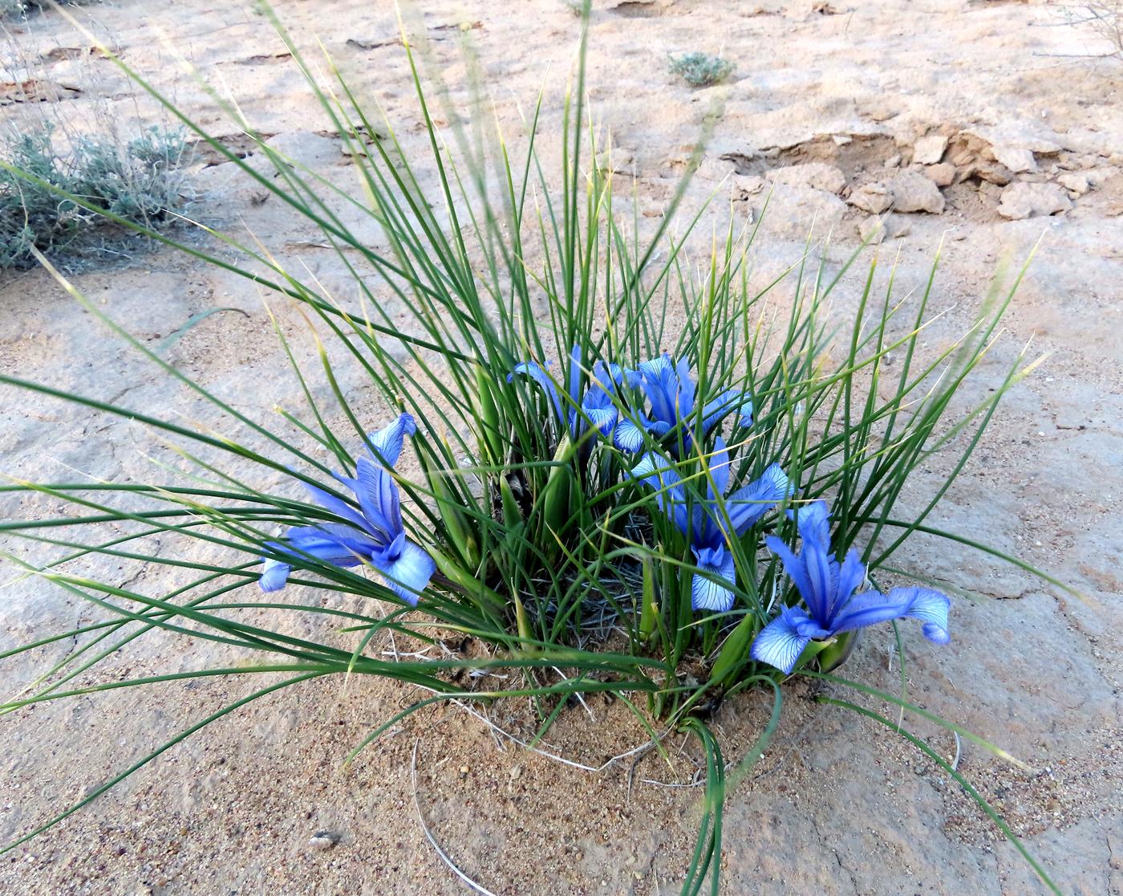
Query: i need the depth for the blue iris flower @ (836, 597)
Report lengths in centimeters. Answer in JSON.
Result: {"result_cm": 39.3}
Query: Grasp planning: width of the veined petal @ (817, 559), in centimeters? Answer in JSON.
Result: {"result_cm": 1.4}
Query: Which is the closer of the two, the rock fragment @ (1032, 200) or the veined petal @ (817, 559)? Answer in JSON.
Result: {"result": "veined petal"}
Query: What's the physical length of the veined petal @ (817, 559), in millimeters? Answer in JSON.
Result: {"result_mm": 51}
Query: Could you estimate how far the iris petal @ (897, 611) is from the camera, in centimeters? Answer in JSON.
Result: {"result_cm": 36.7}
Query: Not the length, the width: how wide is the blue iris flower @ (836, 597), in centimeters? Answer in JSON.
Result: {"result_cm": 7.1}
